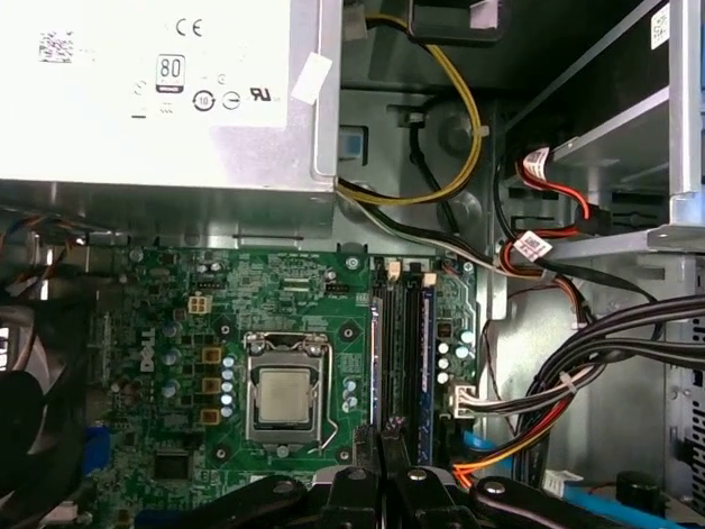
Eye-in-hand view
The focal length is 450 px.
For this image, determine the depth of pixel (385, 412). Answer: 0.269 metres, roughly.
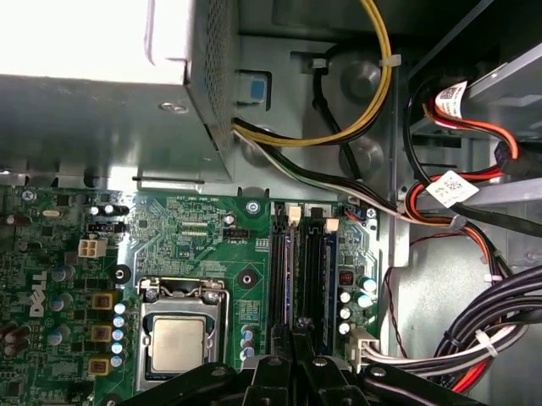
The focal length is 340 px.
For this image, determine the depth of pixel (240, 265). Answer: 0.202 metres, roughly.
